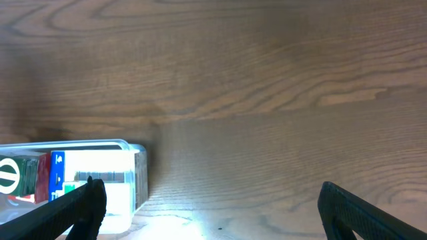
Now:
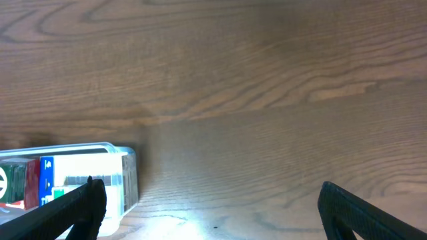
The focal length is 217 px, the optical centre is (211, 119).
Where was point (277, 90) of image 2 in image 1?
[286, 93]
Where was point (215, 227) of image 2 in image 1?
[219, 228]
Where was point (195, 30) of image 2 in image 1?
[206, 30]
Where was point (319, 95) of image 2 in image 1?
[329, 99]
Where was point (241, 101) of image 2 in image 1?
[249, 102]
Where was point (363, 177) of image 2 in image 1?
[370, 184]
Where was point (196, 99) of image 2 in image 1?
[205, 99]
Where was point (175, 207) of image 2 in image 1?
[180, 206]
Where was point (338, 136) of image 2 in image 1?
[346, 141]
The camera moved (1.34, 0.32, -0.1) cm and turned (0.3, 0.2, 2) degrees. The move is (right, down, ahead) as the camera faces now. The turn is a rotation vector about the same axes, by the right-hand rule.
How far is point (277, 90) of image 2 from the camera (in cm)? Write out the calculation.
Same point in image 1: (286, 93)
Lens distortion: small
Without the rotation = (286, 93) rotated by (-0.3, -0.2, -2) degrees = (284, 92)
Parallax in x = 284 - 277 = 7 px, too small to triangulate
Depth by eye ~ 39.3 cm
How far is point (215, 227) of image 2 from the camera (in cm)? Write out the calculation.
Same point in image 1: (219, 228)
Lens distortion: small
Without the rotation = (219, 228) rotated by (-0.3, -0.2, -2) degrees = (222, 229)
Parallax in x = 222 - 215 = 7 px, too small to triangulate
Depth by eye ~ 38.3 cm
